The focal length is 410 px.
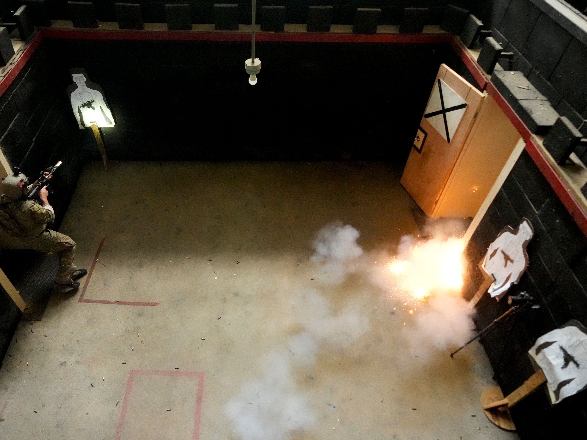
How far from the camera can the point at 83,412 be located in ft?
14.8

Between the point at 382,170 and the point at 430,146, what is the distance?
1.29 m

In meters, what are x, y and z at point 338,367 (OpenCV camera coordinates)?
(0.54, 1.77, 4.94)

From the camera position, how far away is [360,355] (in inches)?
199

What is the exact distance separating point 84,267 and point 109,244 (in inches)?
18.5

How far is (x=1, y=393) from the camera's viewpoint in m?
4.59

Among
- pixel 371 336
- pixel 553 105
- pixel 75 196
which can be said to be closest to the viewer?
pixel 553 105

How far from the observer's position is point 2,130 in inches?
192

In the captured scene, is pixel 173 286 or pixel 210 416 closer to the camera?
pixel 210 416

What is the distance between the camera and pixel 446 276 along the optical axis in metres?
5.83

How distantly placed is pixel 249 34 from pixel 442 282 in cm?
438

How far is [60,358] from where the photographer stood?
16.0 feet

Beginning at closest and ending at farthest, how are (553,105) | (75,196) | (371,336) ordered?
(553,105) → (371,336) → (75,196)

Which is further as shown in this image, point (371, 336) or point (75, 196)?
point (75, 196)

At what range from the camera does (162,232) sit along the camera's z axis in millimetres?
6267

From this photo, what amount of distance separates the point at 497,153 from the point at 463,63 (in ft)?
4.36

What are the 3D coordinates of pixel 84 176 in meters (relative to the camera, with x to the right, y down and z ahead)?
(-3.53, -0.74, 6.98)

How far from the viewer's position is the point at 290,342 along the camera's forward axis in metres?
5.13

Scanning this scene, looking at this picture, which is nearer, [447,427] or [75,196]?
[447,427]

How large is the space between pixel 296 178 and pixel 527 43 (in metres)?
3.88

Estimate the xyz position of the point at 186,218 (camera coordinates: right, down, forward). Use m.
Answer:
(-1.67, -0.02, 6.46)

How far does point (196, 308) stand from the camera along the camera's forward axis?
542 centimetres

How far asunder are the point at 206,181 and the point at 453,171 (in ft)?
13.0
